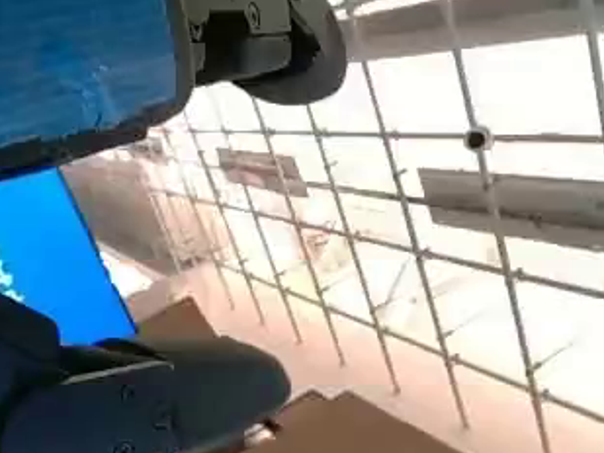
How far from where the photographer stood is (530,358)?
11.504ft

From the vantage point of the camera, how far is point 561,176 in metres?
2.953

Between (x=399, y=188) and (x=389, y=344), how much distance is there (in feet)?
3.317

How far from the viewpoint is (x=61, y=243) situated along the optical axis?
3.816 feet

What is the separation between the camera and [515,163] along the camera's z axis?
3137 mm

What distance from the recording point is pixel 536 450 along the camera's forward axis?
3.370m

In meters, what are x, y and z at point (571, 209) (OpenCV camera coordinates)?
(0.969, -0.049, 2.972)

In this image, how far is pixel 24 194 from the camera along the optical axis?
1119mm

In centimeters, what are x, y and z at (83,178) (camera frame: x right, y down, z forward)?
(-150.7, -33.3, 522.2)

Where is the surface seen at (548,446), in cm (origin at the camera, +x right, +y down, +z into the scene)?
(103.3, 93.1, 329.9)

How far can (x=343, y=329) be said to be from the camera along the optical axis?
452.3 centimetres

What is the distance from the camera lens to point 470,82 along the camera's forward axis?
3.141 metres

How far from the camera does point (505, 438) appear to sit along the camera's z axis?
3.484 metres
